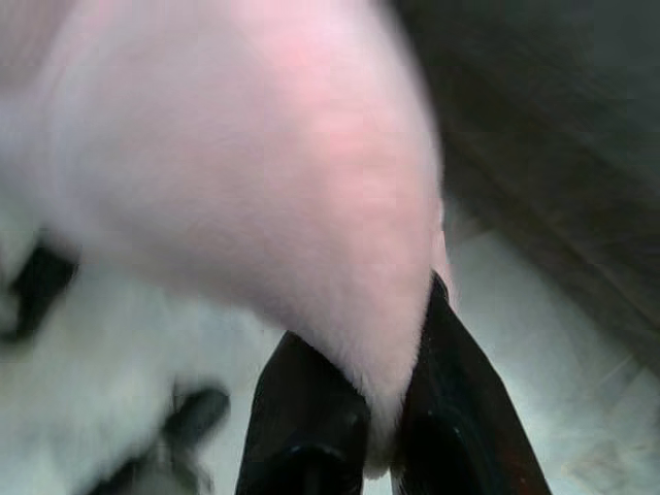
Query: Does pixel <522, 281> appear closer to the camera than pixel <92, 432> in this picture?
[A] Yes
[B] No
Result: B
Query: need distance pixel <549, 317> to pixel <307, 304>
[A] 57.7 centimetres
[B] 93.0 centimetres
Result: B
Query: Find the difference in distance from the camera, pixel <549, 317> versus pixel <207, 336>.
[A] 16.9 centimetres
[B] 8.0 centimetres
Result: A
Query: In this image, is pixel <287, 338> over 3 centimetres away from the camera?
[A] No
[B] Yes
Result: B
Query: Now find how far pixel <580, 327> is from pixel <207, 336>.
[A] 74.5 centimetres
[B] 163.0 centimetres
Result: A
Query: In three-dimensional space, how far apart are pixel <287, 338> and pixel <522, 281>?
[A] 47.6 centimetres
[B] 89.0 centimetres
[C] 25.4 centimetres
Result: B
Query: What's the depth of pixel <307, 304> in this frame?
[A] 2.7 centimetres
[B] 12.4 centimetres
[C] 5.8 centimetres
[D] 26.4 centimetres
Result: C
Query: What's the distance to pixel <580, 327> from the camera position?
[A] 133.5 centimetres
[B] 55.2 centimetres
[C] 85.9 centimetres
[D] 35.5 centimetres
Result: C
